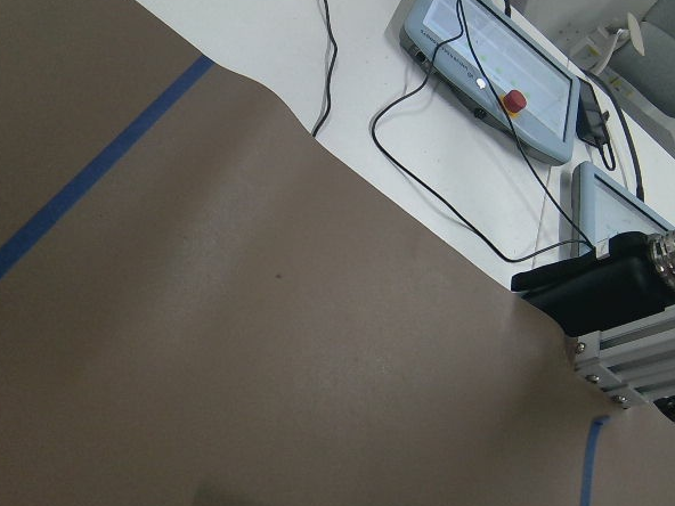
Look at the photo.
- the surface at (528, 179) depth: 71.6 cm
- the surface at (537, 225) depth: 68.2 cm
- the surface at (372, 117) depth: 60.4 cm
